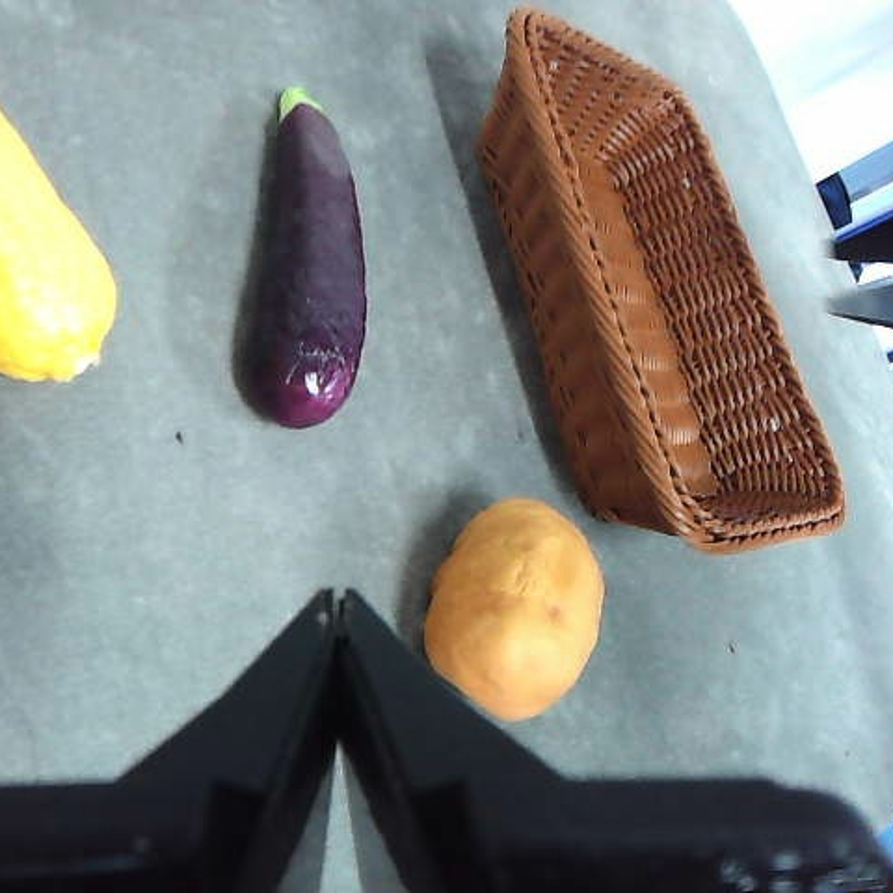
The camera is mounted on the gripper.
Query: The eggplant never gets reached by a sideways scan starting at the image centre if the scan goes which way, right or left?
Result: right
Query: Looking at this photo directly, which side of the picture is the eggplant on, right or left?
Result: left
